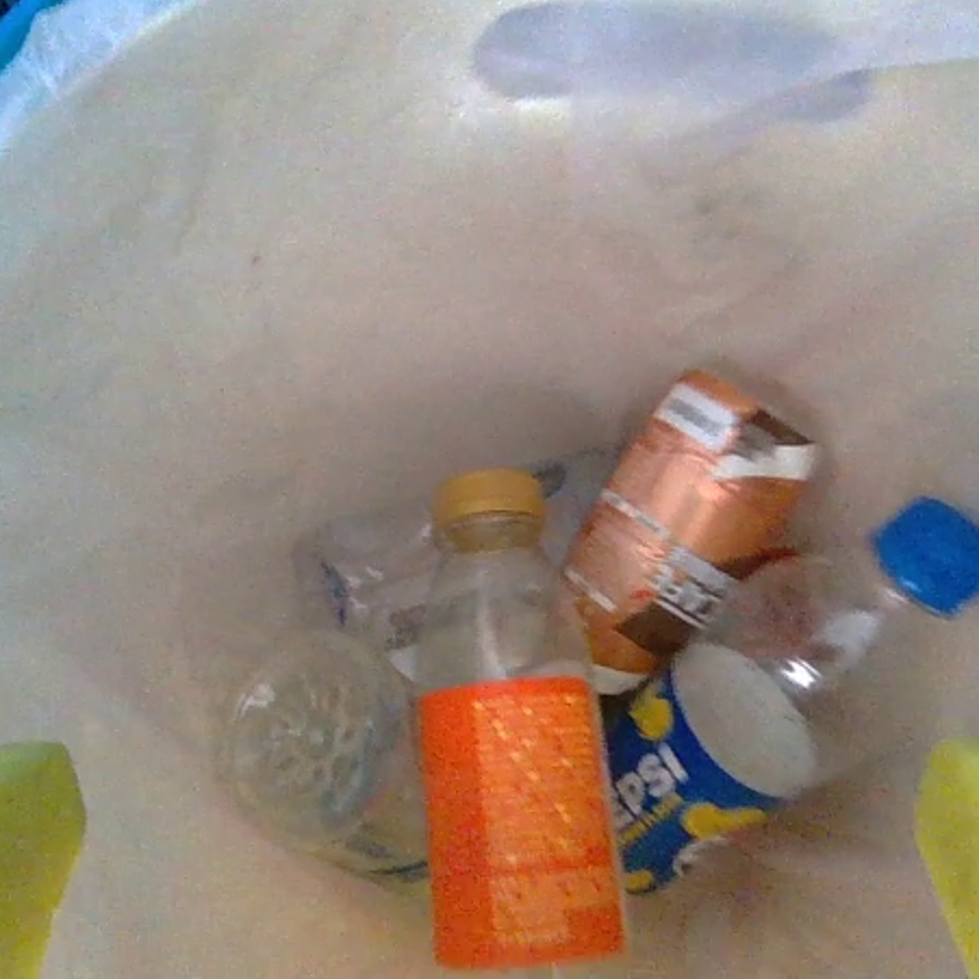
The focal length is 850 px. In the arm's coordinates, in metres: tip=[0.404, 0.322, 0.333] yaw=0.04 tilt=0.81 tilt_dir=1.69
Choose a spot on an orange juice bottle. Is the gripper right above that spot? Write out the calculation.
Orange juice bottle: pixel (519, 847)
Spot straight below the gripper: (545, 776)
Error right in the picture: about -0.008 m
Error up in the picture: about -0.019 m
Picture right, in the arm's axes = (cos(yaw), sin(yaw)) = (cos(0.04), sin(0.04)) = (0.999, 0.040)
Picture up, in the arm's axes = (-sin(yaw), cos(yaw)) = (-0.040, 0.999)
Move = error right * picture right + error up * picture up = -0.008 * (0.999, 0.040) + (-0.019) * (-0.040, 0.999) = (-0.007, -0.019) m
Target = tip + move = (0.404, 0.322) + (-0.007, -0.019) = (0.397, 0.303) m
Length of the move = sqrt((-0.007)^2 + (-0.019)^2) = 0.02025 m
Lined up (within 0.02 m)? 0.02025 >= 0.02, so no
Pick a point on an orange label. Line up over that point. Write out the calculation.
Orange label: pixel (526, 891)
Spot straight below the gripper: (545, 776)
Error right in the picture: about -0.006 m
Error up in the picture: about -0.030 m
Picture right, in the arm's axes = (cos(yaw), sin(yaw)) = (cos(0.04), sin(0.04)) = (0.999, 0.040)
Picture up, in the arm's axes = (-sin(yaw), cos(yaw)) = (-0.040, 0.999)
Move = error right * picture right + error up * picture up = -0.006 * (0.999, 0.040) + (-0.030) * (-0.040, 0.999) = (-0.005, -0.030) m
Target = tip + move = (0.404, 0.322) + (-0.005, -0.030) = (0.399, 0.292) m
Length of the move = sqrt((-0.005)^2 + (-0.030)^2) = 0.030 m
Lined up before moving (within 0.02 m)? 0.030 >= 0.02, so no
